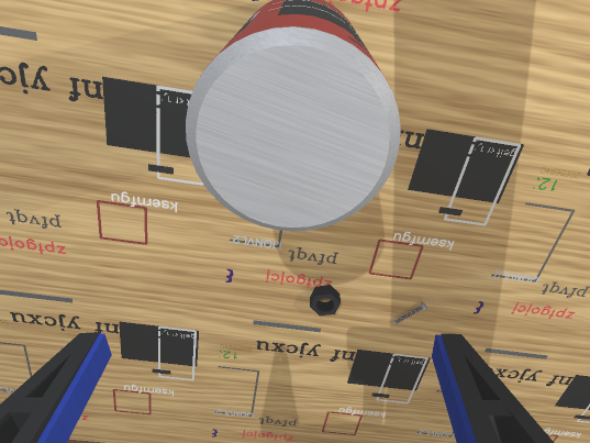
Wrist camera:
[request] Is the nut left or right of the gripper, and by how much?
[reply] 1.8 cm right
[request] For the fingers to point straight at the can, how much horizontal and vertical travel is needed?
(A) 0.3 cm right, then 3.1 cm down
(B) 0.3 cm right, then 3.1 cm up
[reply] B
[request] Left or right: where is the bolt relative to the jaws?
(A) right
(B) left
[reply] A
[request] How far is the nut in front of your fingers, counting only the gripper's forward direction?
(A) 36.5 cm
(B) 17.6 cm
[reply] B
